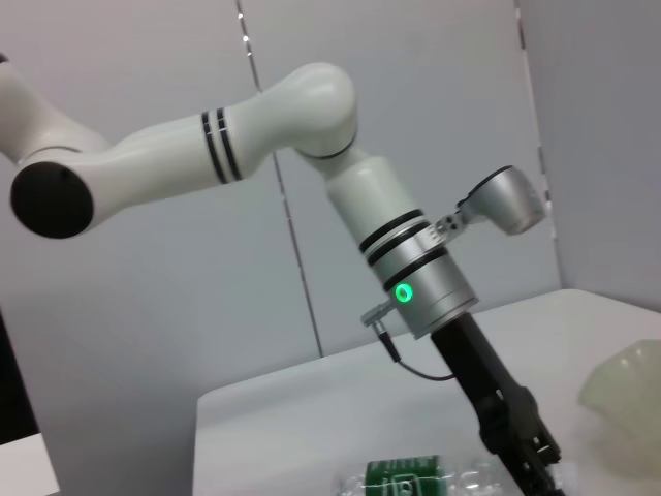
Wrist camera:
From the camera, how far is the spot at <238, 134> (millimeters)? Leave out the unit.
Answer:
490
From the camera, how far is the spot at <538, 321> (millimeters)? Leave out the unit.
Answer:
878
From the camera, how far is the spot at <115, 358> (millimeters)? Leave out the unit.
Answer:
887
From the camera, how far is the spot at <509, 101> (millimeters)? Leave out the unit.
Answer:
936
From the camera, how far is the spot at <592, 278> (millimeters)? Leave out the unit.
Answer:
931
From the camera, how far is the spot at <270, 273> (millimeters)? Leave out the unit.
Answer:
921
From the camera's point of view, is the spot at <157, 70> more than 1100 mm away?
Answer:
no
